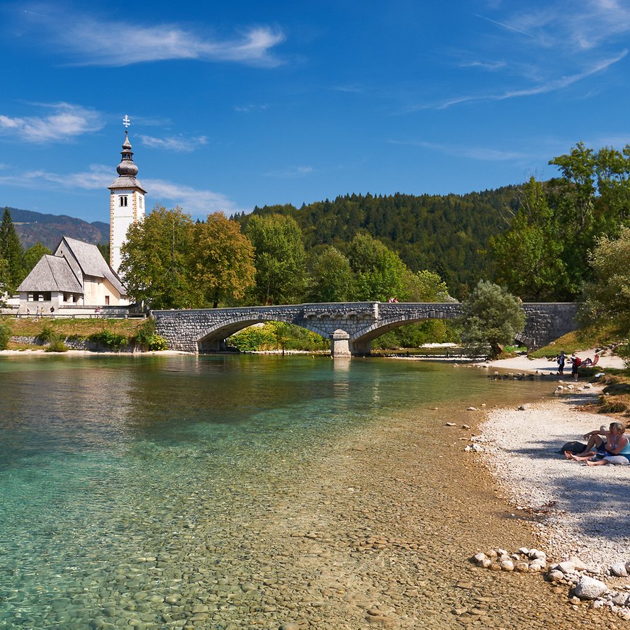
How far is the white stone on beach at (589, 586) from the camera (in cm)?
646.5
